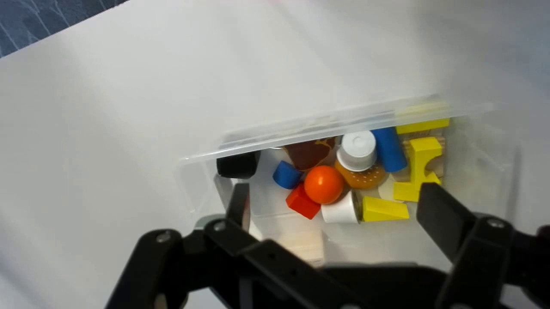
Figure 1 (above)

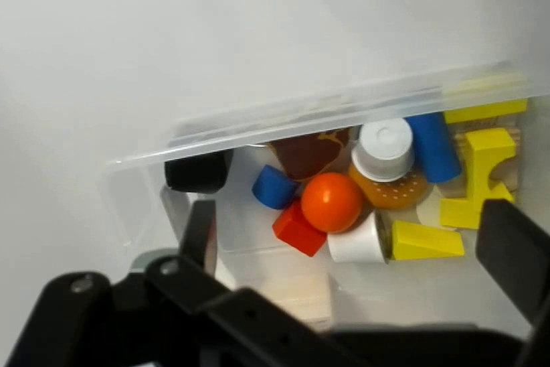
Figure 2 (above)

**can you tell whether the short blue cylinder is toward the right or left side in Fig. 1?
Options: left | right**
right

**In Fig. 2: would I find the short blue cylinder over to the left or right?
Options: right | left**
right

